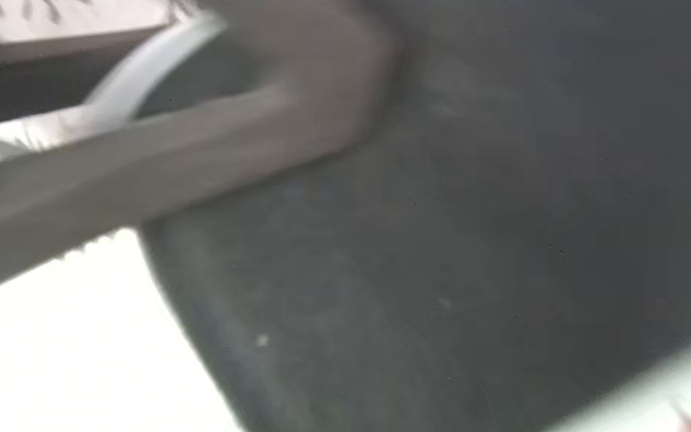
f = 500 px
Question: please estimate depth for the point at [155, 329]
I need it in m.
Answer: 0.111 m

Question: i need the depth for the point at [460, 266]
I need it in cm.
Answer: 8.2 cm

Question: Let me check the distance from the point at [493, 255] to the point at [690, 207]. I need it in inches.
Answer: 1.1 in

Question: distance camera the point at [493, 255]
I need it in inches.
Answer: 3.2 in

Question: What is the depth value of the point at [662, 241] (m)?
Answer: 0.079 m

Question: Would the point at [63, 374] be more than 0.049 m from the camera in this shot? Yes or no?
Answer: yes

